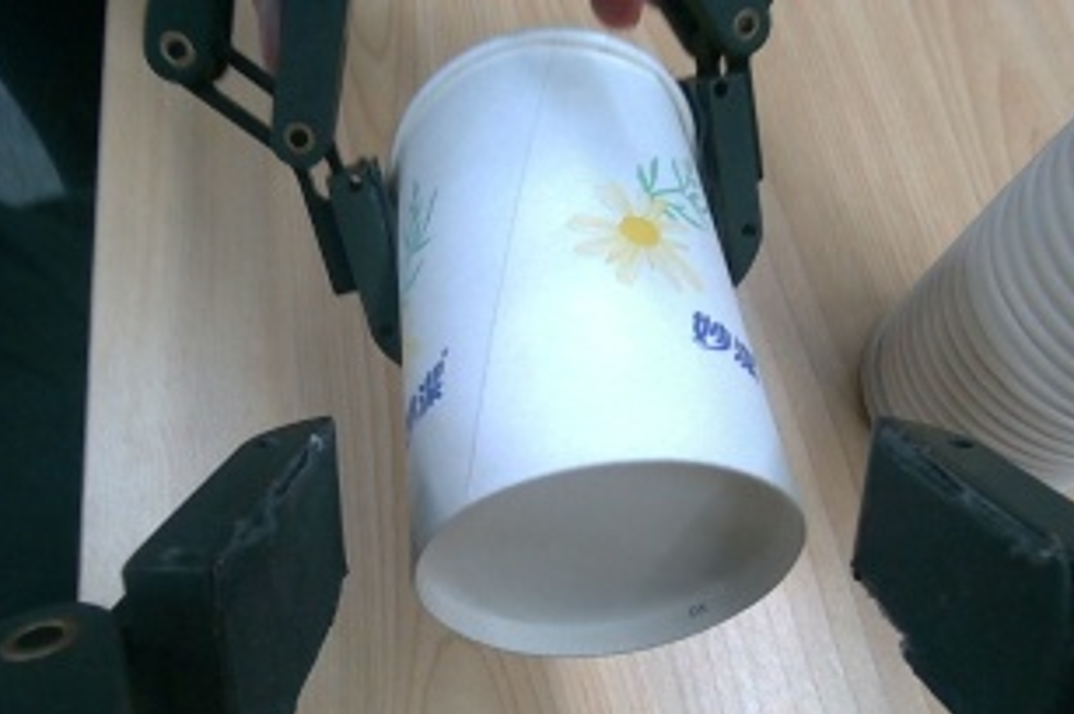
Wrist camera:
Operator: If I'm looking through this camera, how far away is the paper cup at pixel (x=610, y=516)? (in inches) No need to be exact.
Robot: 4
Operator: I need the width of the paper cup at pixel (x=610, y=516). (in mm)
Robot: 48
